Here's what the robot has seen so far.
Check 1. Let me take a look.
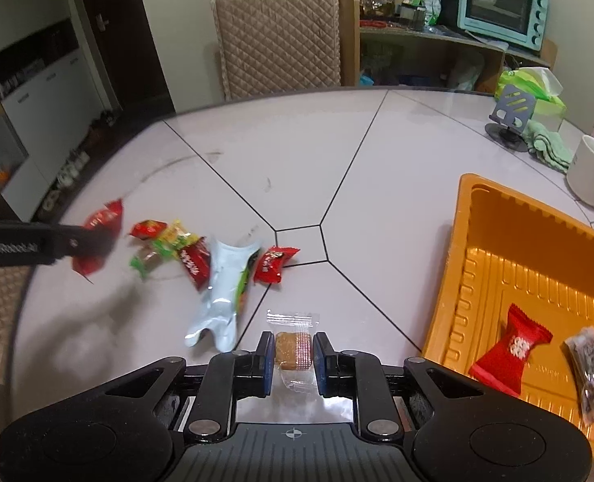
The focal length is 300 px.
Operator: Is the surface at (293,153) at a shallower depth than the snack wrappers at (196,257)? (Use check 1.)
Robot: no
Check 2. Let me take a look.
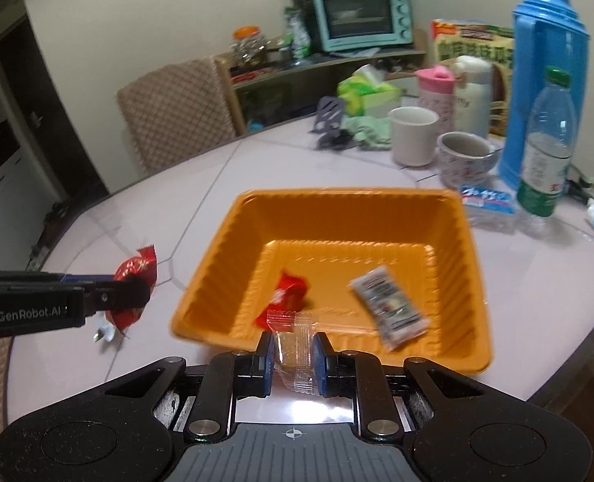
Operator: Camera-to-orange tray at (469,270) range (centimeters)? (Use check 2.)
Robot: 24.4
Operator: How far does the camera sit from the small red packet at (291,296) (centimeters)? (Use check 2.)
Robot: 30.5
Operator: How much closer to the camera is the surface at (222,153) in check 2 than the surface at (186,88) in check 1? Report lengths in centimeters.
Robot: 56.7
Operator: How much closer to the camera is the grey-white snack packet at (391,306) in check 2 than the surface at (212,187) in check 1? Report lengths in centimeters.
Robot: 8.6
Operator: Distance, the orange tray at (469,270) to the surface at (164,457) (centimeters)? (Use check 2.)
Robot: 27.1
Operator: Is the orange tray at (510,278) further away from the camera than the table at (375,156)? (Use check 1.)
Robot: no
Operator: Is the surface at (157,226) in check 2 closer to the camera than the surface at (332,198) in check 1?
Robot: no
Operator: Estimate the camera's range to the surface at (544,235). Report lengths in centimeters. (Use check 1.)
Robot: 22.4
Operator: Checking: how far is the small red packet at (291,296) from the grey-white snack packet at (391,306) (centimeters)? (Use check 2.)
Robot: 10.1
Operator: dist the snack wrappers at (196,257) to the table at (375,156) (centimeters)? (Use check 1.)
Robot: 25.8
